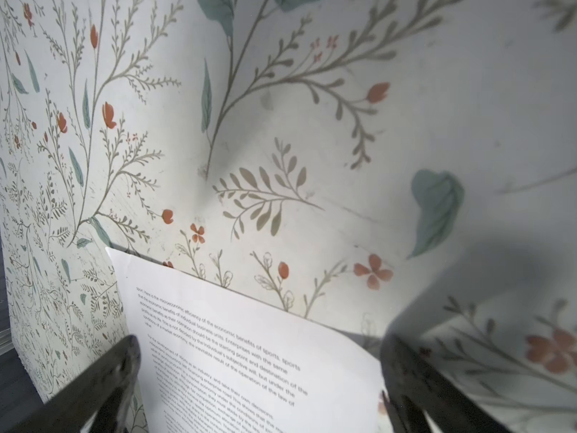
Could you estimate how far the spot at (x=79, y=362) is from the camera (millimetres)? It's 330 millimetres away.
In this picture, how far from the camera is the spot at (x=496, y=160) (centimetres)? Roughly 7.1 centimetres.
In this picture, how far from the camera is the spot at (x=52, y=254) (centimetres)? About 27.0 centimetres from the camera.
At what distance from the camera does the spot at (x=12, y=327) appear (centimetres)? Its depth is about 57.1 centimetres.
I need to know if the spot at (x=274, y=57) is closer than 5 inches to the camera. yep
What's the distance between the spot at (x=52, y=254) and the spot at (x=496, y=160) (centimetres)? Around 40.4 centimetres, point to point.
